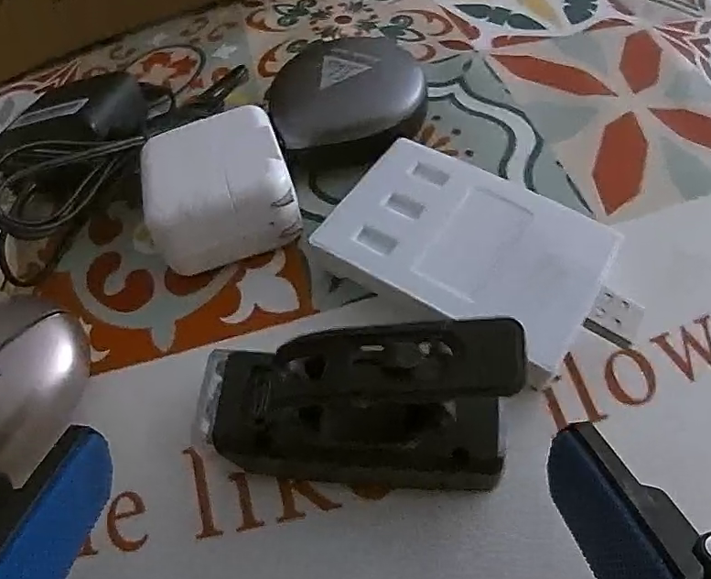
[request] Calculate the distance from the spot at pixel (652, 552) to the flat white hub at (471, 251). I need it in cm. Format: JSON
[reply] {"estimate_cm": 9.2}
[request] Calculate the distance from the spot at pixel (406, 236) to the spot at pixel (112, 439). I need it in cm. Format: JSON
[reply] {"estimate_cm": 10.1}
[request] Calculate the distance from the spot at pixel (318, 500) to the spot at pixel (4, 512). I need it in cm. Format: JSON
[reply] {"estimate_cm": 7.7}
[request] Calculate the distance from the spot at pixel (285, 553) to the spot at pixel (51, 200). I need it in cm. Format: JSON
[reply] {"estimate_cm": 15.4}
